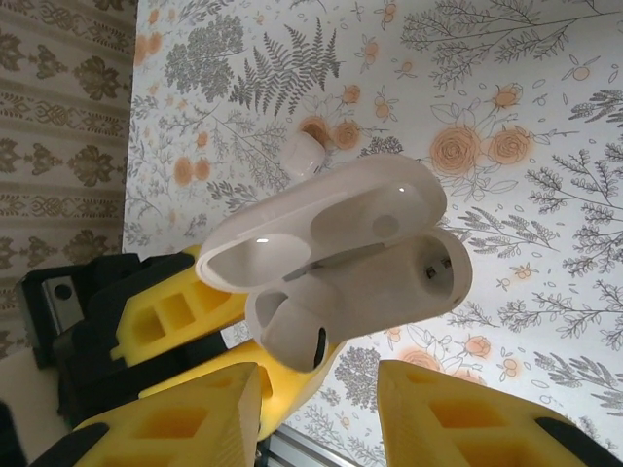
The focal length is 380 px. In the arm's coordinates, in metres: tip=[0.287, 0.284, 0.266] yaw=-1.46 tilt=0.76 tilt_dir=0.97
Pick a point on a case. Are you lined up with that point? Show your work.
Case: pixel (389, 282)
Where the gripper would land if lowered vertically: (319, 377)
Error right in the image ≈ 0.014 m
Error up in the image ≈ 0.023 m
Image right, in the arm's axes = (cos(yaw), sin(yaw)) = (cos(-1.46), sin(-1.46)) = (0.111, -0.994)
Image up, in the arm's axes = (-sin(yaw), cos(yaw)) = (0.994, 0.111)
Move = error right × image right + error up × image up = 0.014 × (0.111, -0.994) + 0.023 × (0.994, 0.111) = (0.024, -0.011) m
Goal = tip + move = (0.287, 0.284) + (0.024, -0.011) = (0.311, 0.273) m
Distance to move = √(0.024² + (-0.011)²) = 0.026 m
Lined up (within 0.02 m)? 0.026 ≥ 0.02, so no
